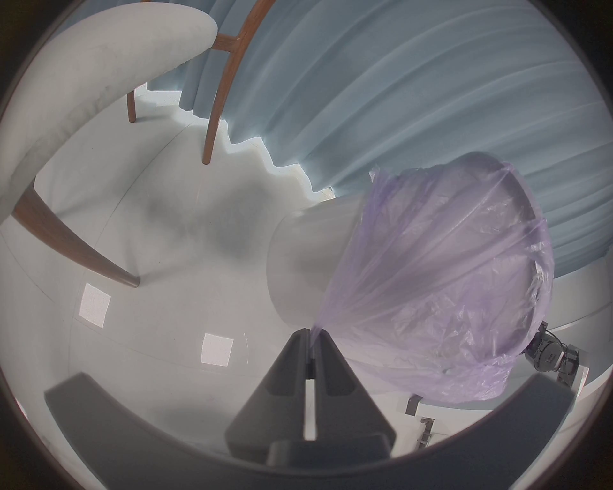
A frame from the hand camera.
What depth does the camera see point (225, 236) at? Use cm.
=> 47.4cm
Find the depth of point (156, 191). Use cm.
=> 36.5cm
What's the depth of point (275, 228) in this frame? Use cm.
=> 59.1cm
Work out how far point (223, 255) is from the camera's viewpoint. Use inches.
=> 18.1in
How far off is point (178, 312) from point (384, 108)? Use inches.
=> 33.0in
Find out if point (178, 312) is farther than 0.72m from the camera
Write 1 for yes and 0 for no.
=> 0
